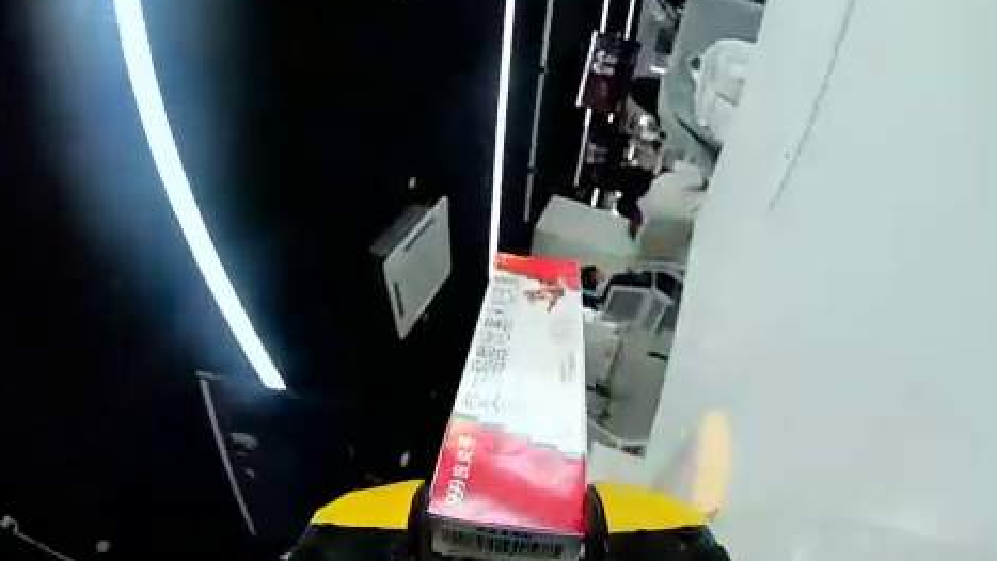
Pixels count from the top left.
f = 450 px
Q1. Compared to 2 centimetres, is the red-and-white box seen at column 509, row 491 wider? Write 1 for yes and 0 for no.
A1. 1

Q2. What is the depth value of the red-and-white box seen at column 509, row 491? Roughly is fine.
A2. 11 centimetres

